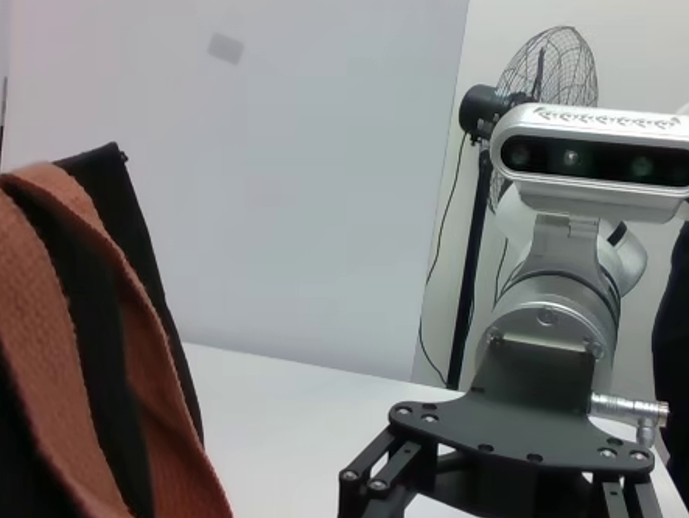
- Has the spot at (227, 310) got more than 2000mm of space between it and the camera? Return a boolean.
- False
- From this vantage point, how far off is the spot at (388, 263)? Tell me briefly.
- Depth: 844mm.
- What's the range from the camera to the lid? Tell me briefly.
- I can't spot any lid.
